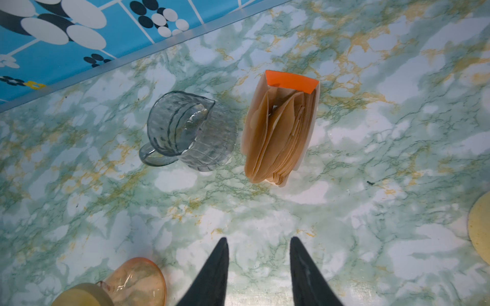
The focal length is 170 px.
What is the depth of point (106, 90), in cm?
36.3
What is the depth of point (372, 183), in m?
0.239
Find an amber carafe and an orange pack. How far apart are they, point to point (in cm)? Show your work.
Amber carafe: at (135, 278), depth: about 27.1 cm
Orange pack: at (278, 132), depth: about 17.7 cm
Gap in the image plane: about 30.1 cm
Depth gap = 27.1 - 17.7 = 9.4 cm
Total distance = sqrt(gap in the image plane^2 + depth gap^2) = sqrt(30.1^2 + 9.4^2) = 31.5 cm
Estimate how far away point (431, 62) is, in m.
0.240
